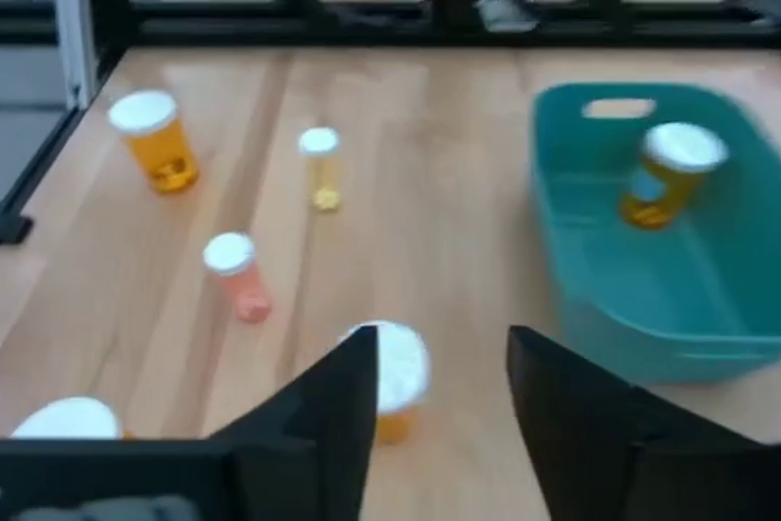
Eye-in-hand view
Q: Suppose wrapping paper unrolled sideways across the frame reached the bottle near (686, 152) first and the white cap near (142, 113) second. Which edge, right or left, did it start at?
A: right
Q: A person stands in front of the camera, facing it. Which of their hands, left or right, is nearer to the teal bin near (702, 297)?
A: left
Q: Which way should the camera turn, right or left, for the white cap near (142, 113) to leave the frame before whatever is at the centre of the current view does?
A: right
